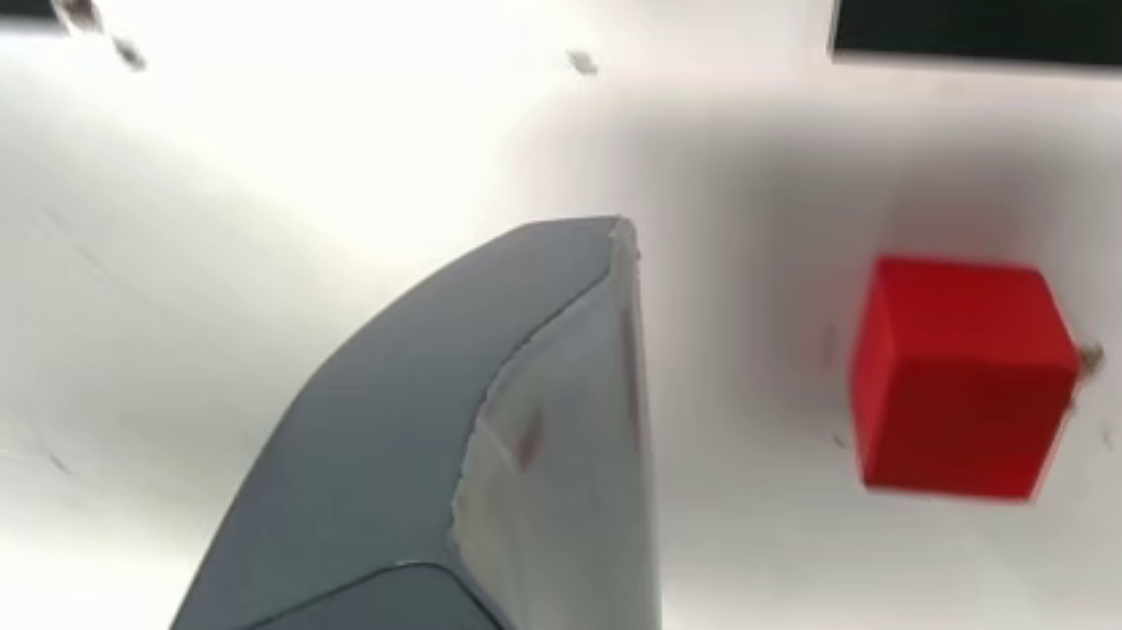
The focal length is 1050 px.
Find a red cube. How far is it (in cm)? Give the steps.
Location: (967, 356)
Edge pixels: (953, 495), (974, 264)
Span in the image = sqrt((974 - 953)^2 + (495 - 264)^2) = 232 px
Physical span ≈ 5.3 cm
Distance = focal length * physical span / span in the image = 1050 * 5.3 / 232 = 24.0 cm
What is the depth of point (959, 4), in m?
0.214
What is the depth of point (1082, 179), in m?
0.235
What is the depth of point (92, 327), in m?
0.280
